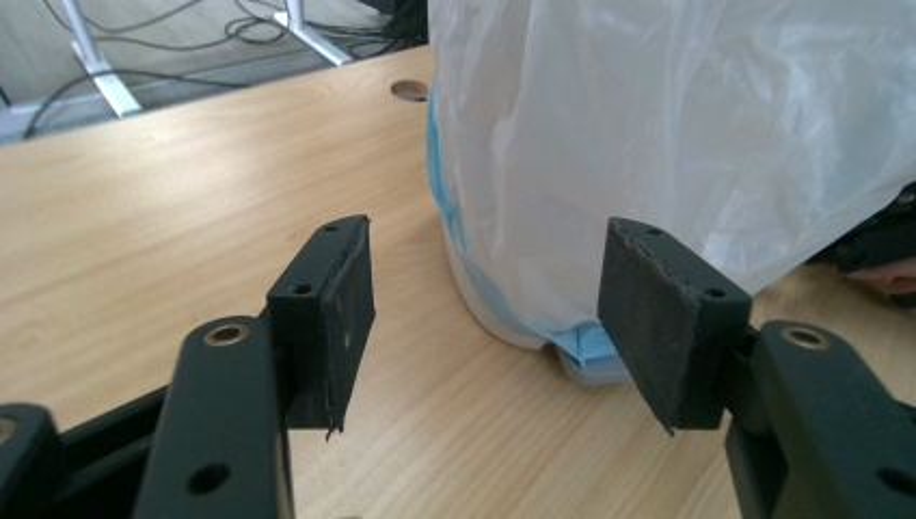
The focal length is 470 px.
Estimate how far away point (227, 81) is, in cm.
161.3
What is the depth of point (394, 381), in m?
0.283
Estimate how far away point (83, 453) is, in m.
0.065
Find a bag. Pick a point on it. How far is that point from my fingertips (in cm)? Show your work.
Where the fingertips would meet: at (478, 239), depth ≈ 10.8 cm
Bag: at (705, 117), depth ≈ 15.5 cm
Forward = object depth - fingertip depth = 15.5 - 10.8 = 4.7 cm
Right of the fingertips ≈ 7.7 cm
Down from the fingertips ≈ -4.2 cm
Total distance = sqrt(forward^2 + right^2 + down^2) = sqrt(4.7^2 + 7.7^2 + (-4.2)^2) = 10.0 cm
